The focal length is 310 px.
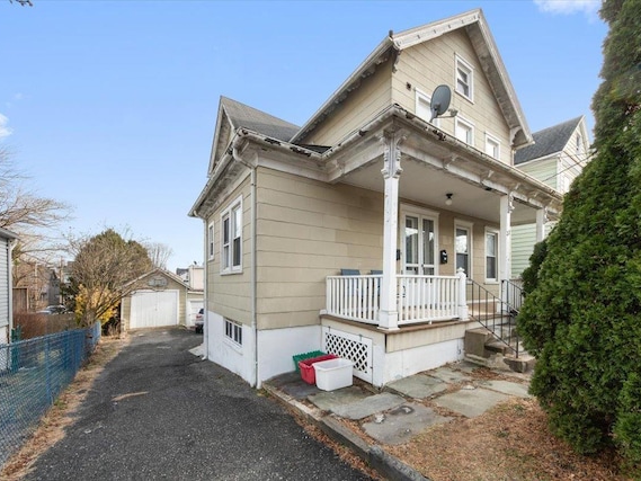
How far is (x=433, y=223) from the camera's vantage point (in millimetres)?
8514

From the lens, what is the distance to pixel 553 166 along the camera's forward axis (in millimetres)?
12790

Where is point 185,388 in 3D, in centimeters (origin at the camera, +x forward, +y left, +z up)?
(618, 262, -288)

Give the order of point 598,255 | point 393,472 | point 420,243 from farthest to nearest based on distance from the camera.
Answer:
point 420,243 → point 393,472 → point 598,255

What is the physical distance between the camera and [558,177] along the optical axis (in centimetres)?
1260

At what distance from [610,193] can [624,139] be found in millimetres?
443

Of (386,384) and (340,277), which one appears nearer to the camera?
(386,384)

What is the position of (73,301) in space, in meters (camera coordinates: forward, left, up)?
(15.42, 11.77, -2.91)

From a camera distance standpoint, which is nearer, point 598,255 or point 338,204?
point 598,255

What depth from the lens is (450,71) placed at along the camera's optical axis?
27.2 ft

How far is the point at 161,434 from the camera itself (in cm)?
412

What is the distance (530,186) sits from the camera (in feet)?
23.6

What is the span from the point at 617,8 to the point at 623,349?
3308 mm

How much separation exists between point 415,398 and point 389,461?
5.12 ft

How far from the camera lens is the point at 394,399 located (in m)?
4.31

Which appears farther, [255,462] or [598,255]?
[255,462]

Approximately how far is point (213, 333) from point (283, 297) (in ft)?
14.1

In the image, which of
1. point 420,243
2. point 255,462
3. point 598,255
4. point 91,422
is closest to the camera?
point 598,255

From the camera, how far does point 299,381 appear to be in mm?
5443

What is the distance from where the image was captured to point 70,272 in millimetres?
14160

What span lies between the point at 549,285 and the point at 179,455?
13.9 ft

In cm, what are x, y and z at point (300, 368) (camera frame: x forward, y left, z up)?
(565, 35, -233)

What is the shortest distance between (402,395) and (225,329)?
16.8ft
